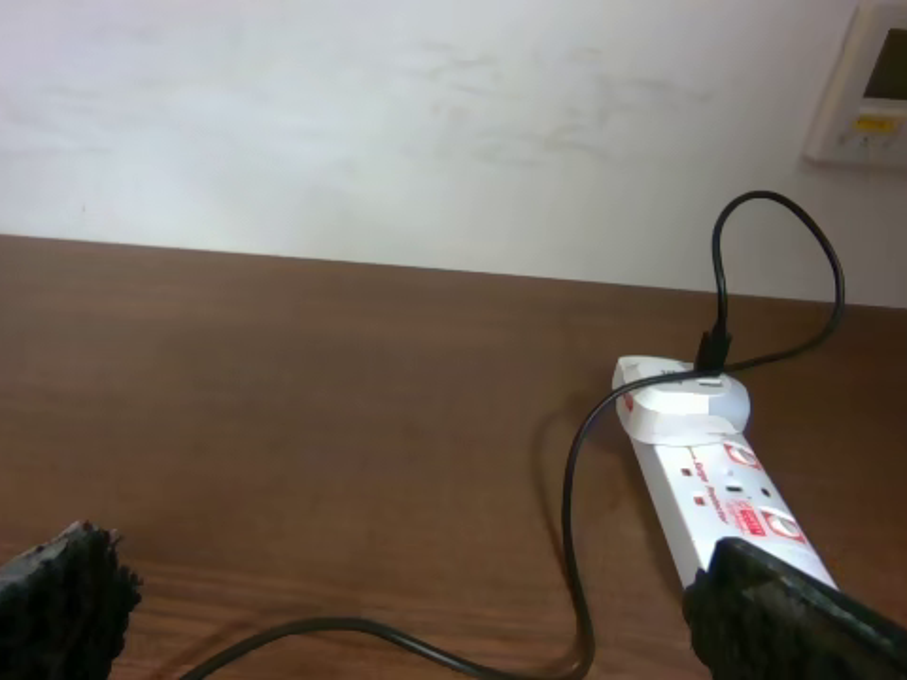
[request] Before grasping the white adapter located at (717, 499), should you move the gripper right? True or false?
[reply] True
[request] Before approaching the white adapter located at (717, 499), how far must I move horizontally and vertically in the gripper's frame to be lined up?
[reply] Shift 16 cm right and 14 cm down.
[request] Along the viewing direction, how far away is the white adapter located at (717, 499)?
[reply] Its depth is about 32 cm.
